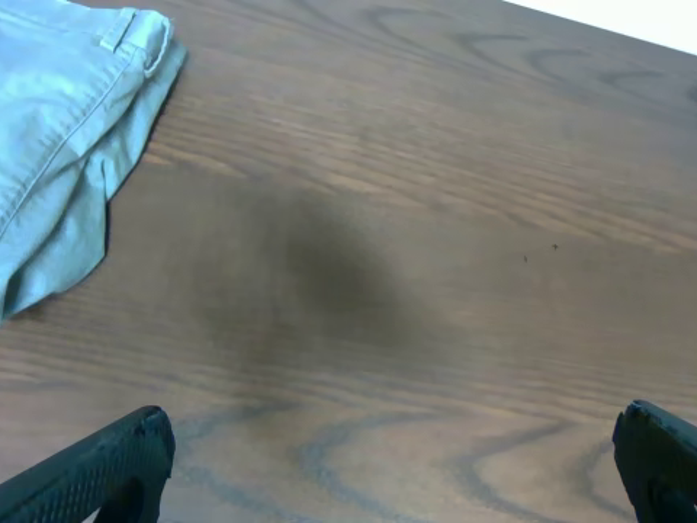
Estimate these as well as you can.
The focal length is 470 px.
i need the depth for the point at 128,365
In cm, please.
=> 33.0 centimeters
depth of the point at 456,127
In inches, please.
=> 18.8 inches
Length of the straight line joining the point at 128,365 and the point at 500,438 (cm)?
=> 27.0 centimeters
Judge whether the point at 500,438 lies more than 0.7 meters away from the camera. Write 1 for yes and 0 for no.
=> 0
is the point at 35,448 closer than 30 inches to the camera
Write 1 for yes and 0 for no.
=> 1
